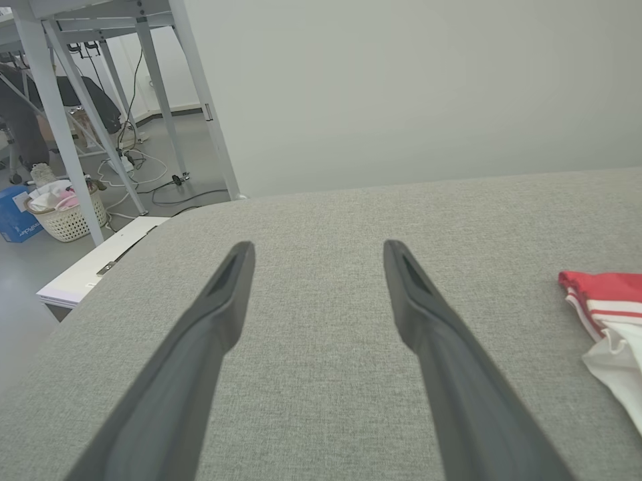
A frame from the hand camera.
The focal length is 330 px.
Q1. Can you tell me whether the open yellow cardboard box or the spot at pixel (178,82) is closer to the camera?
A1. Not visible.

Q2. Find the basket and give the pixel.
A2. (68,214)

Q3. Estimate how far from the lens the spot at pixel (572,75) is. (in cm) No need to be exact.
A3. 53

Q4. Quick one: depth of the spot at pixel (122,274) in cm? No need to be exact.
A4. 38

